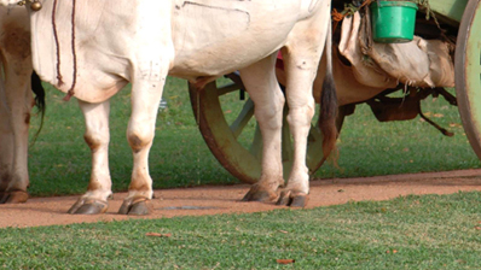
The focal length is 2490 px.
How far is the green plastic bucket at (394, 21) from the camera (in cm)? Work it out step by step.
Edge pixels: (371, 21), (415, 21)
True size: about 28.5 cm
Size in the image = 415 - 371 = 44 px
Depth = focal length * true size / size in the image = 2490 * 28.5 / 44 = 1612.8 cm
